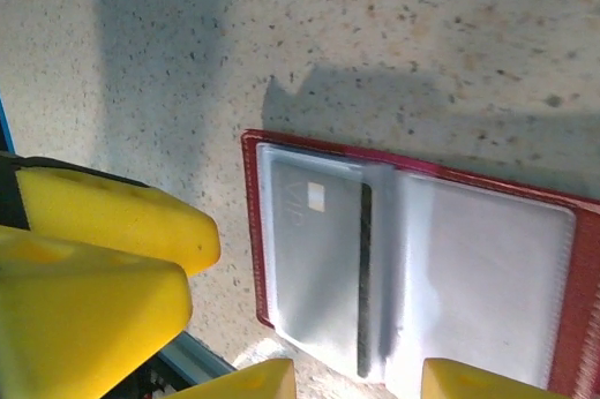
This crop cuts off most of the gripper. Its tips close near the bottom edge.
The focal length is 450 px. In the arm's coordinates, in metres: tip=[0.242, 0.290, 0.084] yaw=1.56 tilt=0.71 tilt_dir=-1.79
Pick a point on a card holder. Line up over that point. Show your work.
Card holder: pixel (597, 278)
Where the gripper would land: (492, 273)
Gap right in the image: about 0.029 m
Gap up in the image: about 0.006 m
Image right, in the arm's axes = (cos(yaw), sin(yaw)) = (cos(1.56), sin(1.56)) = (0.011, 1.000)
Image up, in the arm's axes = (-sin(yaw), cos(yaw)) = (-1.000, 0.011)
Move = gap right * image right + gap up * image up = 0.029 * (0.011, 1.000) + 0.006 * (-1.000, 0.011) = (-0.006, 0.029) m
Goal = tip + move = (0.242, 0.290) + (-0.006, 0.029) = (0.236, 0.319) m
Distance to move = sqrt((-0.006)^2 + 0.029^2) = 0.030 m
Lined up before the move (within 0.02 m)? 0.030 >= 0.02, so no
